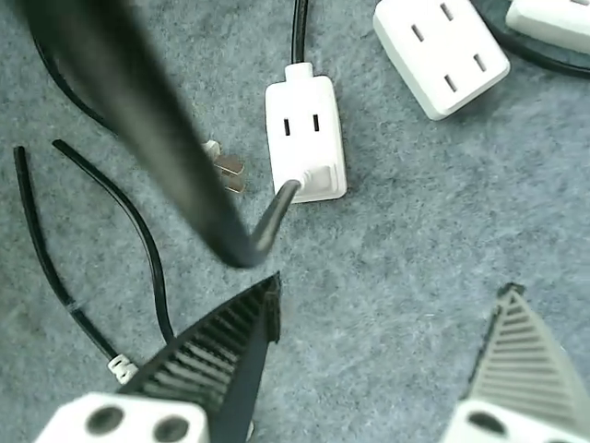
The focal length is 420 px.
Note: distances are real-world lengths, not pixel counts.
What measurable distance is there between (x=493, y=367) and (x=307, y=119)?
0.112m

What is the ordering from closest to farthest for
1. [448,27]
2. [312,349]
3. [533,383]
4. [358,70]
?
[533,383] → [448,27] → [358,70] → [312,349]

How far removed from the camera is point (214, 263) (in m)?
0.206

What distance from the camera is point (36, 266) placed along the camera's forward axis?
9.15 inches

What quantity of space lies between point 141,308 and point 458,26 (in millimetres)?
195

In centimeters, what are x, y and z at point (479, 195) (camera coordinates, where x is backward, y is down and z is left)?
(-17.4, -1.1, -7.7)

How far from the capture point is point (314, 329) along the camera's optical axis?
0.660 feet

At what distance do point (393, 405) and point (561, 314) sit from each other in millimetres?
85

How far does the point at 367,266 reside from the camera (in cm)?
19.0

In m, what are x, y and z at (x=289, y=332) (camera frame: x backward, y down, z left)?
(-0.204, 0.054, 0.002)

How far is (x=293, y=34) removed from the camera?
0.175 meters

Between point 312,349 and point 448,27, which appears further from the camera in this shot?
point 312,349

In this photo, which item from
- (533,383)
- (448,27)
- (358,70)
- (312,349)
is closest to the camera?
(533,383)

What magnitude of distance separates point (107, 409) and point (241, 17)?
164 mm

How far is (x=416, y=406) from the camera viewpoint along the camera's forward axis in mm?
197

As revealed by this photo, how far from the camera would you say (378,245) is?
0.187 metres

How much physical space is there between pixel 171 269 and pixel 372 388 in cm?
11.5

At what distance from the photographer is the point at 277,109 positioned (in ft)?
0.549

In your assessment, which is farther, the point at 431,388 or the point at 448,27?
the point at 431,388

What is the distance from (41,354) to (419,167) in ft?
0.768

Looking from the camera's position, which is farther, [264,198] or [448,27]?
[264,198]

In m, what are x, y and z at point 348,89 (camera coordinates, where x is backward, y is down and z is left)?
(-0.178, -0.056, -0.023)

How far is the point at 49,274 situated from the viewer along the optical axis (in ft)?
0.744
